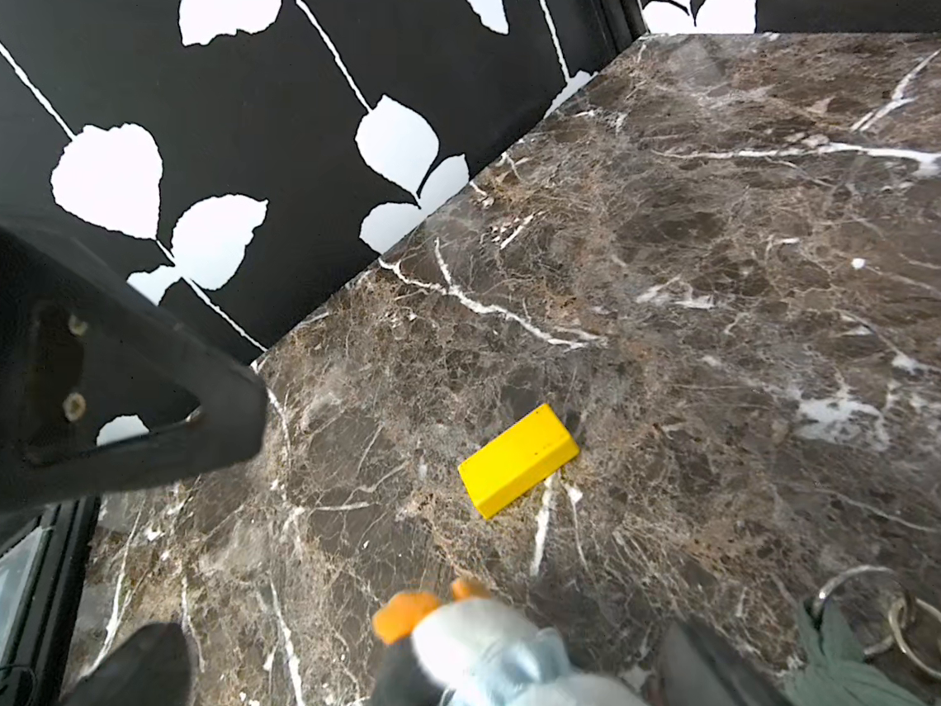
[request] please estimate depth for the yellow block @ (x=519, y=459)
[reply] 28.5 centimetres
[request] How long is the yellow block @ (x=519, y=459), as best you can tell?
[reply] 5.8 centimetres
